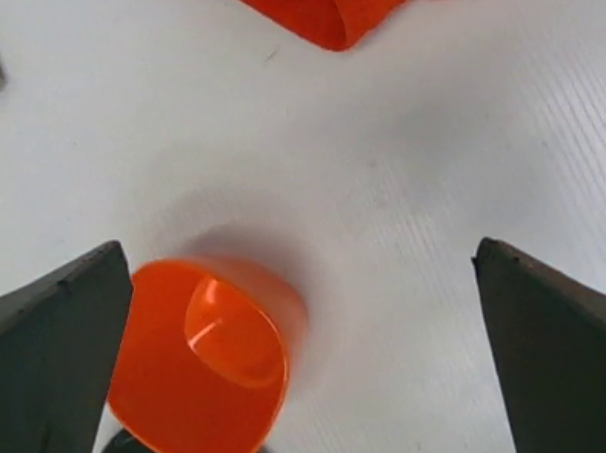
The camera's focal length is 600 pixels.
- Could you estimate how far point x=202, y=430 is from the camera? Roughly is fine.
- 36 cm
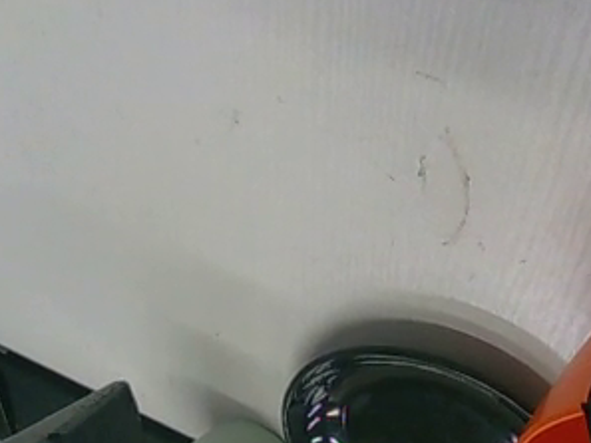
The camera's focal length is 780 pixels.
- Could you estimate how far point x=221, y=259 is from the camera? Roughly is fine.
- 36 cm
